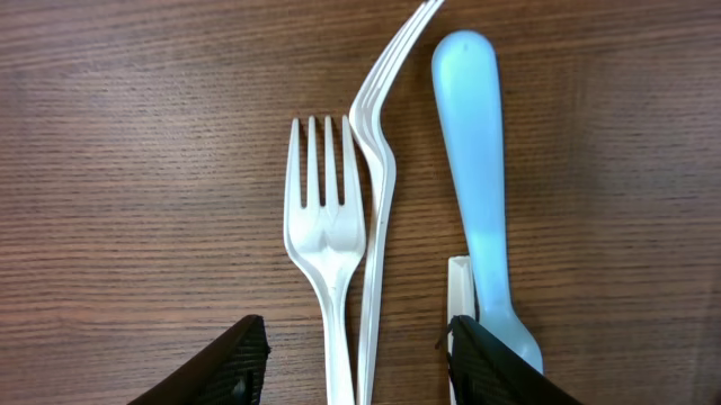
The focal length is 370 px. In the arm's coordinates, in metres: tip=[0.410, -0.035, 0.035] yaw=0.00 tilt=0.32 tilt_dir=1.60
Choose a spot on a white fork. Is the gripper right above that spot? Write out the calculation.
White fork: pixel (328, 237)
Where the gripper would land: (359, 275)
Offset right in the picture ≈ -0.010 m
Offset up in the picture ≈ 0.017 m
Picture right, in the arm's axes = (cos(yaw), sin(yaw)) = (cos(0.00), sin(0.00)) = (1.000, 0.000)
Picture up, in the arm's axes = (-sin(yaw), cos(yaw)) = (0.000, 1.000)
Move = offset right × picture right + offset up × picture up = -0.010 × (1.000, 0.000) + 0.017 × (0.000, 1.000) = (-0.010, 0.017) m
Goal = tip + move = (0.410, -0.035) + (-0.010, 0.017) = (0.400, -0.018) m
Distance to move = √((-0.010)² + 0.017²) = 0.01972 m
Lined up (within 0.02 m)? 0.01972 < 0.02, so yes
